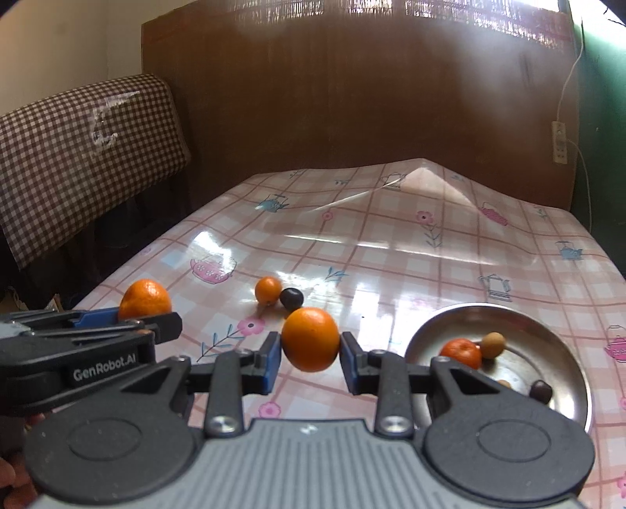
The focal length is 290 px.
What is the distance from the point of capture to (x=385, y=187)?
0.46 metres

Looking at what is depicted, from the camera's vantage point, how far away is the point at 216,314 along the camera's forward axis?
300 millimetres

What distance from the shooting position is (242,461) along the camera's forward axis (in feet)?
0.15

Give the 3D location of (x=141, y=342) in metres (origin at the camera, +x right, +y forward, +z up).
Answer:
(-0.077, 0.112, -0.031)

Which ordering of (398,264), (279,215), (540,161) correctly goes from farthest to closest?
(540,161) → (279,215) → (398,264)

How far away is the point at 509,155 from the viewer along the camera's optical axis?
72.5 centimetres

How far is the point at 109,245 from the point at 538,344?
115.0cm

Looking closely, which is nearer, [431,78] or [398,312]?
[398,312]

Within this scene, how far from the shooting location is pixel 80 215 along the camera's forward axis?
62.8 cm

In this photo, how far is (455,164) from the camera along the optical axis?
2.665ft

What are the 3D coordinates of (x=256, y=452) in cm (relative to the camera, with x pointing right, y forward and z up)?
(-1.1, 4.9, -3.5)

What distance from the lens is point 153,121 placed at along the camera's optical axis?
31.93 inches

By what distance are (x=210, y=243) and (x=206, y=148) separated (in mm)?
824

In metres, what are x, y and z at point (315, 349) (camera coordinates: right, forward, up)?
(0.002, 0.132, -0.036)

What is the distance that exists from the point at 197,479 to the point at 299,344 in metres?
0.09

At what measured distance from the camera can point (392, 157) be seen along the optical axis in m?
0.87

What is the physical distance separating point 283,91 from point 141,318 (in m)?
0.95

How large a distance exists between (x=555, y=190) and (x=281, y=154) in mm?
972

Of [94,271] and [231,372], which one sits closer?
[231,372]

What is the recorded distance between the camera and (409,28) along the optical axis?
63.9cm

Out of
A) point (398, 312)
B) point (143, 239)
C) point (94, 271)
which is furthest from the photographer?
point (143, 239)

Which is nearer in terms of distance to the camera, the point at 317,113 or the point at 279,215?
the point at 279,215

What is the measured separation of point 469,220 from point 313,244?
0.813 ft
